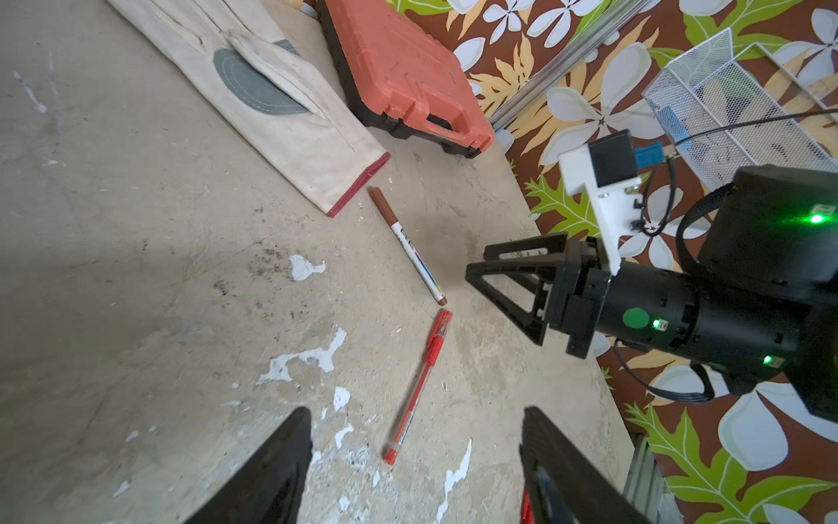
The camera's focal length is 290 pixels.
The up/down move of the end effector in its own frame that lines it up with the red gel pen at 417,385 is 12.4 centimeters down.
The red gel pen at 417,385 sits 17.5 centimeters from the gripper's fingertips.
